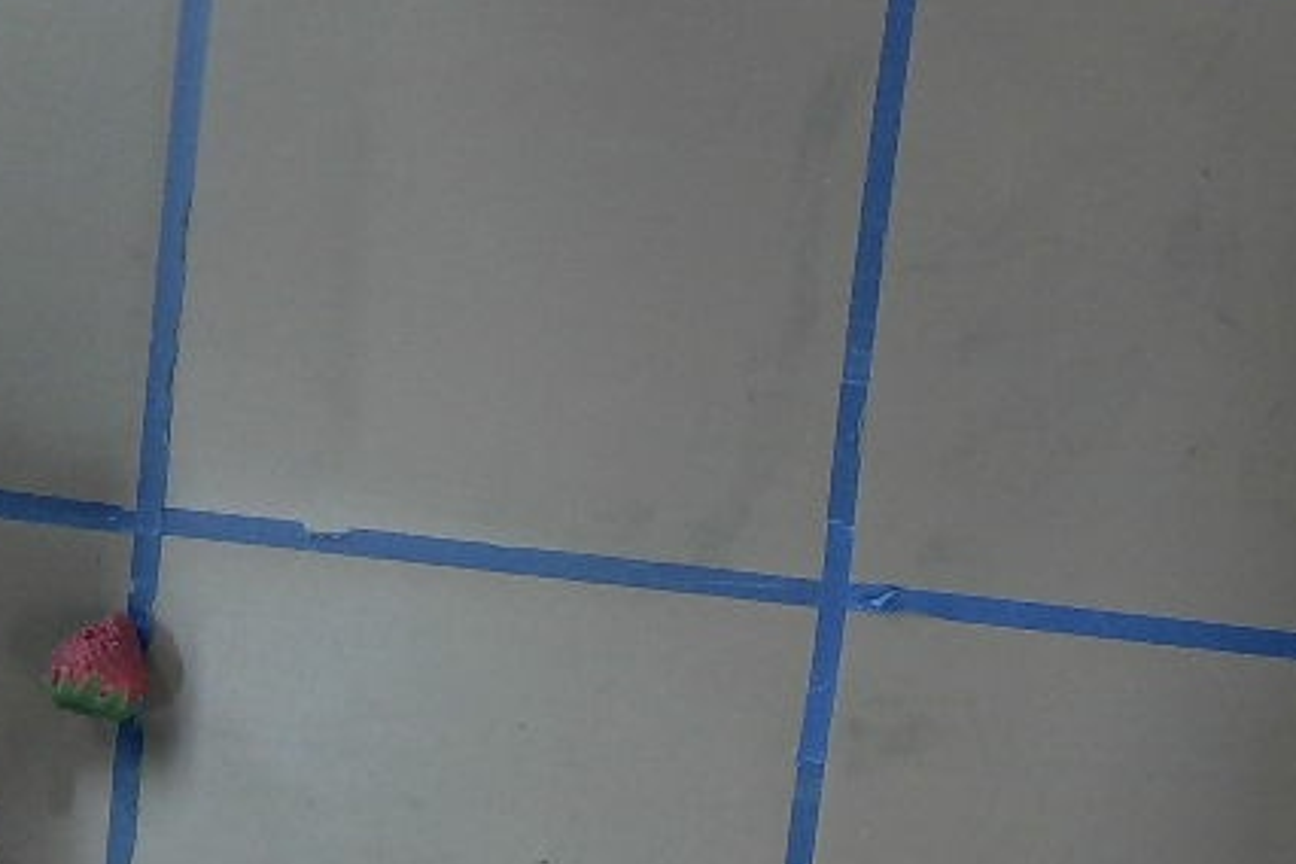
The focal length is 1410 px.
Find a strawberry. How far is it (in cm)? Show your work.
Position in the image: (101, 658)
Opposite edges: (83, 628), (114, 720)
Apparent span = sqrt((114 - 83)**2 + (720 - 628)**2) = 97 px
Actual span ~ 3.3 cm
Depth = focal length * actual span / apparent span = 1410 * 3.3 / 97 = 48.0 cm
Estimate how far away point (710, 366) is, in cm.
49.9
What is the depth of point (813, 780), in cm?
51.1
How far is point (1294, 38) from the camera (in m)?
0.496
